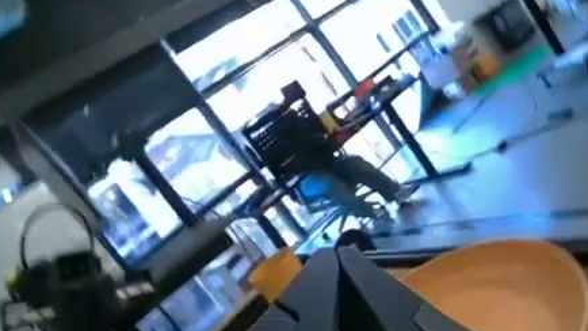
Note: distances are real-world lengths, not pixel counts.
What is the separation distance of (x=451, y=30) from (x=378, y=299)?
429.9 cm

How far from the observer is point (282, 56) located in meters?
3.75

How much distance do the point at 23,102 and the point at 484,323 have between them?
3.46 m

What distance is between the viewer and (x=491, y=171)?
10.224 feet

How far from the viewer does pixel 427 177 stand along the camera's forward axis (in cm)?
380.0

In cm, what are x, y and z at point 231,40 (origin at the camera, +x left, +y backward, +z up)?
(51.4, -366.1, 102.0)

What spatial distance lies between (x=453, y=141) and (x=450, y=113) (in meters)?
0.29

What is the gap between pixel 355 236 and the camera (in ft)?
2.53

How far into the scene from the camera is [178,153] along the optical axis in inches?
135.56

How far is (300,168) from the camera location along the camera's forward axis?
9.537 ft

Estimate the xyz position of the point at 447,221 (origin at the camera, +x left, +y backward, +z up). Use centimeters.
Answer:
(-101.5, -287.0, -37.2)

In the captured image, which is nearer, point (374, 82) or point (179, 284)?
point (179, 284)

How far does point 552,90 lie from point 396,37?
1.38m

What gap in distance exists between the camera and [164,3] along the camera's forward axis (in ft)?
11.58

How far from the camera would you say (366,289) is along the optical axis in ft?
0.26

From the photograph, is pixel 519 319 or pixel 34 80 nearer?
pixel 519 319

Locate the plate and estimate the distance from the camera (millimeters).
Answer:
[507, 289], 422 millimeters

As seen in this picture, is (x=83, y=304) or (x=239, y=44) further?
(x=239, y=44)
